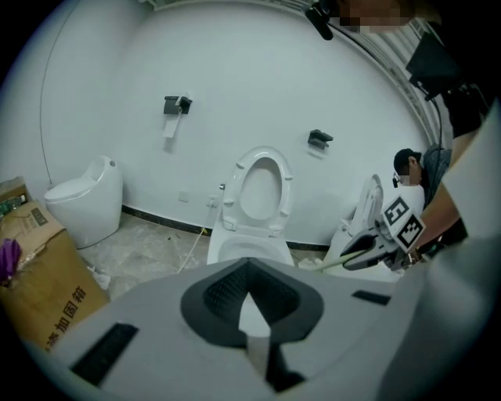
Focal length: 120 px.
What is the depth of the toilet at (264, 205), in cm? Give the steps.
Actual span ≈ 37.0 cm
Opposite edges: (219, 204), (291, 206)
Apparent span = √((291 - 219)² + (206 - 204)²) = 72 px
Distance = focal length × actual span / apparent span = 120 × 37.0 / 72 = 61.7 cm
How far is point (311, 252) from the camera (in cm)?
116.3
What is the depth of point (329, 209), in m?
1.07
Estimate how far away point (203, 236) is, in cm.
102.1
